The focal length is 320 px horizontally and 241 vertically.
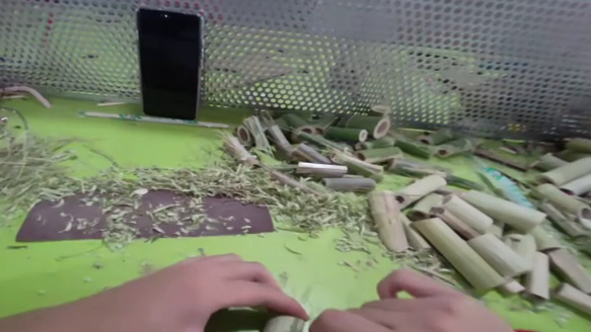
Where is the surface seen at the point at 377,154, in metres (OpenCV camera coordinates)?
(0.097, -0.017, 0.428)

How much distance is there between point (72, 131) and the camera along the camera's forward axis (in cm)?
37.3

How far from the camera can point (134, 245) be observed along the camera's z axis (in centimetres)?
24.6

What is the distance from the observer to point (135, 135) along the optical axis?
39.5 cm

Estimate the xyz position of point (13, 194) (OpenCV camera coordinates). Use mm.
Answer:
(-263, 33, 261)

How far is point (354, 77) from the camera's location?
0.473 m

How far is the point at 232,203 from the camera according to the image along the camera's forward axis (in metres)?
0.317

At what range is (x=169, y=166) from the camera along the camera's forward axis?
352 millimetres

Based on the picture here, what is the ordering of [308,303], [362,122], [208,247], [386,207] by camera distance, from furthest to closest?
[362,122] > [386,207] > [208,247] > [308,303]

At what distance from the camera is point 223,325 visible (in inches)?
8.12

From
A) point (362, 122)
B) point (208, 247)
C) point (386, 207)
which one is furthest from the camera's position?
point (362, 122)

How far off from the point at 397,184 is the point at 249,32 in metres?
0.301

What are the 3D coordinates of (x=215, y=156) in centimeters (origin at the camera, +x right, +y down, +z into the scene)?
(-9.8, -1.5, 38.5)

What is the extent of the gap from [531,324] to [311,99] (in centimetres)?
40.3

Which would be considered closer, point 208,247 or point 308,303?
point 308,303

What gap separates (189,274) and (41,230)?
6.31 inches

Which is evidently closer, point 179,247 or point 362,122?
point 179,247

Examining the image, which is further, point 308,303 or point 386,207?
point 386,207

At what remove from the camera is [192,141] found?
410mm

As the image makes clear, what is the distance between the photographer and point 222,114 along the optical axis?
47.1 cm

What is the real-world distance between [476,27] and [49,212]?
51.2 centimetres

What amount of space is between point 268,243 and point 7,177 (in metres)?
0.268

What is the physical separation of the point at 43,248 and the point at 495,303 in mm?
373
